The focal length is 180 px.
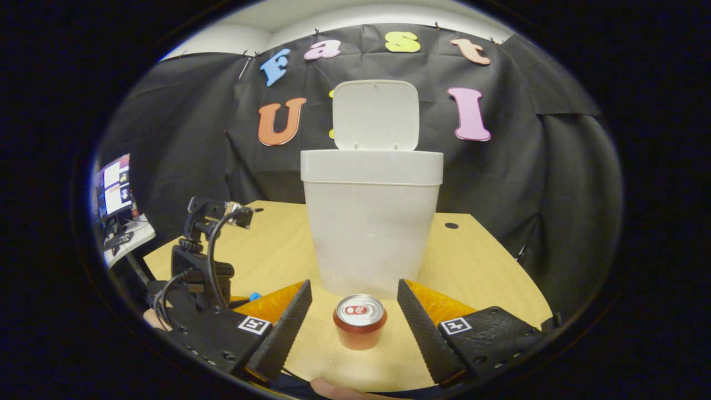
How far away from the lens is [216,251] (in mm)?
398

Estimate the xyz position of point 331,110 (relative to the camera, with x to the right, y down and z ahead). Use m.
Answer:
(-0.117, -0.507, 0.716)

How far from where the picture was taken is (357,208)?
0.750 ft

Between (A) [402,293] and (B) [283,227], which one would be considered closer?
(A) [402,293]

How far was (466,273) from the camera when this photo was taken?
335 mm

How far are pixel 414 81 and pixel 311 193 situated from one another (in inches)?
30.78

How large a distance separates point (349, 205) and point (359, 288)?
6.86 inches

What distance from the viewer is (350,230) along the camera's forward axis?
24.1 cm

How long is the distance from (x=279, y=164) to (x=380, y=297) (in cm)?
83.9

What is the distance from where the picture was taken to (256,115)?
79.3 cm

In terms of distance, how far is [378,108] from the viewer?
1.095 feet

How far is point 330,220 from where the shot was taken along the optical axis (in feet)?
0.791

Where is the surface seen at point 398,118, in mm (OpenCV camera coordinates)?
(90, -213, 334)

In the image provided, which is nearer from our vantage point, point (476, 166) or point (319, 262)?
point (319, 262)

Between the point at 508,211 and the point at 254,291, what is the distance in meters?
1.016

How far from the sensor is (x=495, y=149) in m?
0.557

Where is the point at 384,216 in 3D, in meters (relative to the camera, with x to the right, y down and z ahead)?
(0.035, 0.017, 0.228)

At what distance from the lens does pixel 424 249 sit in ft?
0.815

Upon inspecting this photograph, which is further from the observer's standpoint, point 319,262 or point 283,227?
point 283,227

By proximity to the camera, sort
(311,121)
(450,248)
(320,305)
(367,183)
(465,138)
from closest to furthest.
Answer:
(367,183), (320,305), (450,248), (465,138), (311,121)

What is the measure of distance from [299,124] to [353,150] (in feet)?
2.424

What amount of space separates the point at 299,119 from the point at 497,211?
3.581 feet

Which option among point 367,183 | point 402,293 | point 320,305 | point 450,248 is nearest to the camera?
point 402,293
